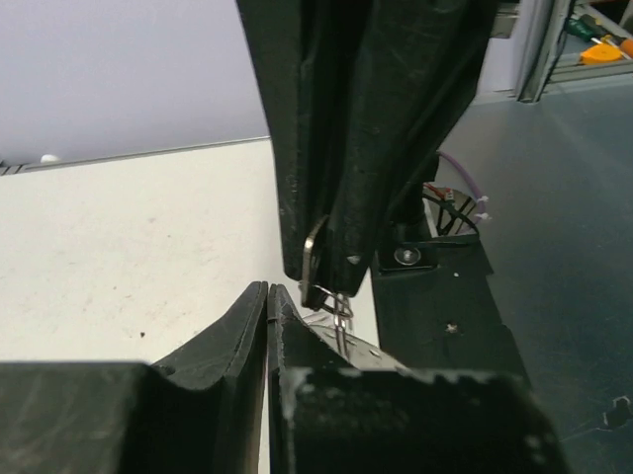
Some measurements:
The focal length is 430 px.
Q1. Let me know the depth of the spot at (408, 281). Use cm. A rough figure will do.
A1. It's roughly 51 cm from the lens.

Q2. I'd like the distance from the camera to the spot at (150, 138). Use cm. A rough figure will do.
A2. The spot at (150, 138) sits about 84 cm away.

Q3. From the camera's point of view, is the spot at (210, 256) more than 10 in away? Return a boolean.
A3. True

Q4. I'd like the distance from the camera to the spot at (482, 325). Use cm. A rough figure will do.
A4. Close to 46 cm.

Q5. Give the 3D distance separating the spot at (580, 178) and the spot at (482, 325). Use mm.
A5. Approximately 292 mm.

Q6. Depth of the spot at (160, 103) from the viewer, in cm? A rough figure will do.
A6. I'd say 79 cm.

